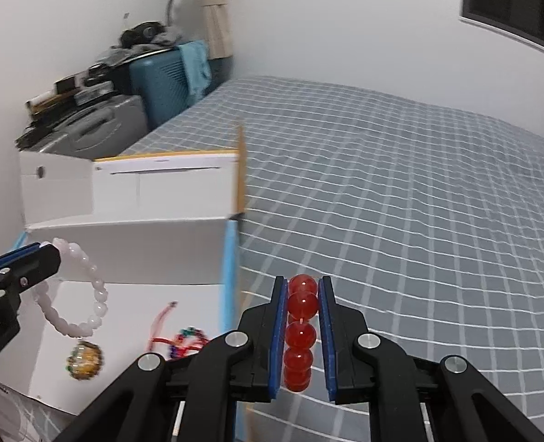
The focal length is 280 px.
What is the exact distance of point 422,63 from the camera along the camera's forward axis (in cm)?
84.5

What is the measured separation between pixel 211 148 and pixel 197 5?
0.835 m

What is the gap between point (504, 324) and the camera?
0.289m

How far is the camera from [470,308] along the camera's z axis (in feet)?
1.063

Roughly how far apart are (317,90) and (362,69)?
207mm

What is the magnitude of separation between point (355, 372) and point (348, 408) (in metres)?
0.252

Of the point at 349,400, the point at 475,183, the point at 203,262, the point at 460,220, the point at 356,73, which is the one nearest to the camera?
the point at 349,400

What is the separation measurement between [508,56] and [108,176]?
1345 millimetres

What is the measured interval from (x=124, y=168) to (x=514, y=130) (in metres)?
1.273

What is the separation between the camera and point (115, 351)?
302 millimetres

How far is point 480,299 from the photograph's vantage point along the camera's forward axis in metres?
0.335

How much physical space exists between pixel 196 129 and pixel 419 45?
2.880ft

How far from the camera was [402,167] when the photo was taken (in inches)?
25.73

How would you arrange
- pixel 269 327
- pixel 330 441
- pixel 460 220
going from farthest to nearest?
1. pixel 460 220
2. pixel 330 441
3. pixel 269 327

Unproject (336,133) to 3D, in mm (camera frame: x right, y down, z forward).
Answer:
(190, -265, 807)

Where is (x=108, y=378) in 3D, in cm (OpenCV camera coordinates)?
(-21.3, 19.6, 27.2)

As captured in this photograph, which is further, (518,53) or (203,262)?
(518,53)

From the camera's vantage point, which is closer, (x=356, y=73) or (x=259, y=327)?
(x=259, y=327)

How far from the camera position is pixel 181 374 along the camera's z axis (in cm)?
6.8

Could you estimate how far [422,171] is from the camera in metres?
0.637

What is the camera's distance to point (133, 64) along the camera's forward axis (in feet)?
2.675

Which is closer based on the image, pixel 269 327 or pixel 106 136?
pixel 269 327

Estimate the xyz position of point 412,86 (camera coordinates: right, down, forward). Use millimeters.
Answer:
(539, -531, 919)
